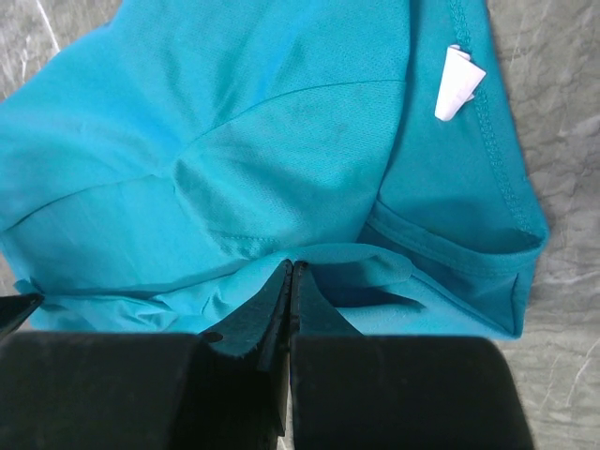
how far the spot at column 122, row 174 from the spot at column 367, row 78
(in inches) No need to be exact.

about 8 in

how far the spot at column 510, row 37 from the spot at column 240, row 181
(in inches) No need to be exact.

about 6 in

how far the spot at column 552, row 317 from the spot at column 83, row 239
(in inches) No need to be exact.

about 15 in

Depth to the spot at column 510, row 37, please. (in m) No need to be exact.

about 0.15 m

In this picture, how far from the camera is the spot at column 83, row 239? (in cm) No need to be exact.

about 36 cm

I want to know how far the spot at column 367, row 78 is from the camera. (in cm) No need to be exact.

about 18 cm

